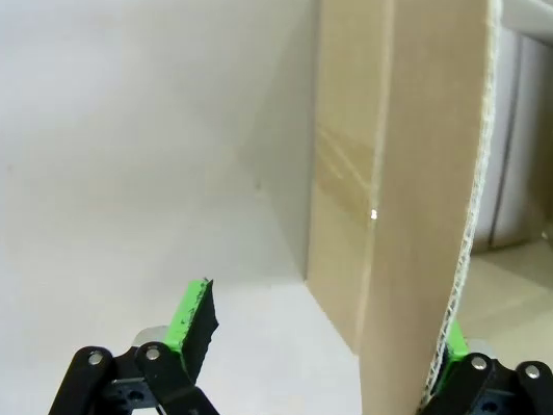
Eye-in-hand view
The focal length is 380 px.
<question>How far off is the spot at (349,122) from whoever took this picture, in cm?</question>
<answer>21.6</answer>
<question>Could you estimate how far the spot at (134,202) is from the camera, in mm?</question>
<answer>266</answer>
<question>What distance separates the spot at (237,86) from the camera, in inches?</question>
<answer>10.3</answer>
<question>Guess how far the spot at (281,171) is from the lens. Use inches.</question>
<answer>11.5</answer>
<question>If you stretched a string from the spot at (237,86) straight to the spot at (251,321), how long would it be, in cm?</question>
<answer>20.1</answer>
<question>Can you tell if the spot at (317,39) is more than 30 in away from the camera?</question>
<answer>no</answer>
